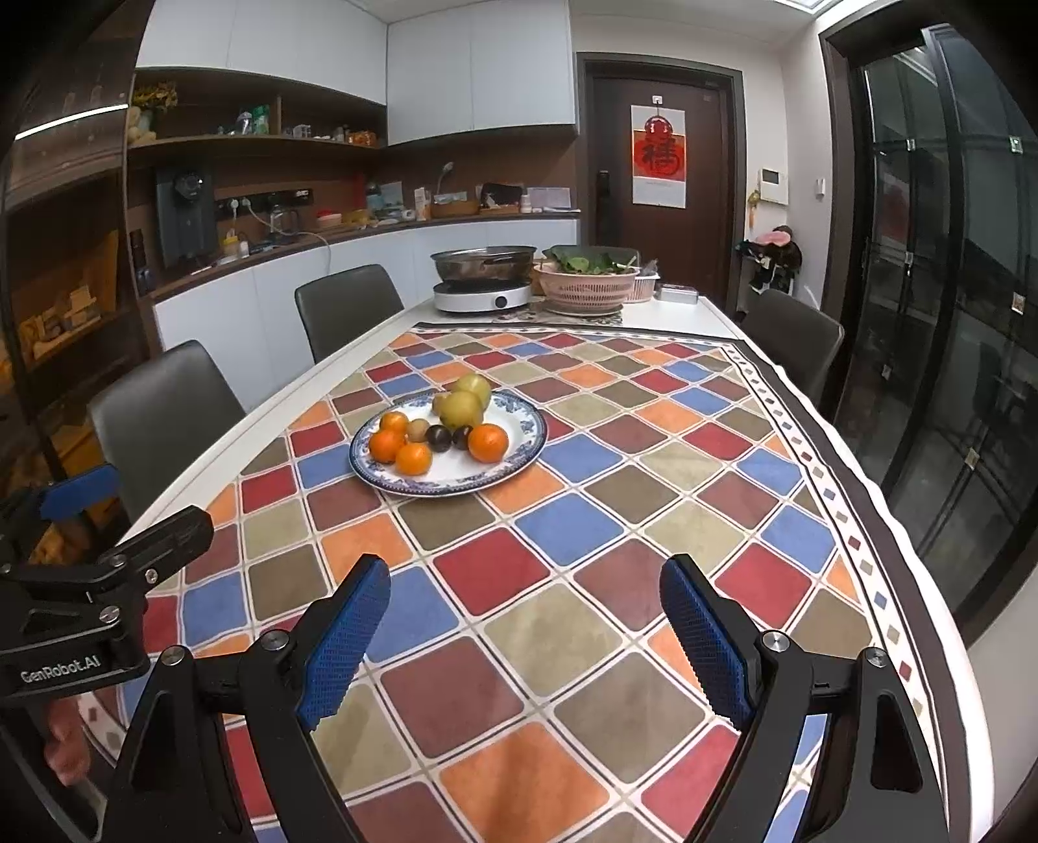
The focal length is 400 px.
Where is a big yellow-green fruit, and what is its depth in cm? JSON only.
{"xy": [459, 411], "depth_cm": 42.4}
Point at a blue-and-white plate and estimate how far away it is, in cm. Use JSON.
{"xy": [452, 472], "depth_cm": 38.6}
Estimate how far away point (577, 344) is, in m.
0.702
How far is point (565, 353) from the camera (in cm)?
66.8
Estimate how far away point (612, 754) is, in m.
0.167
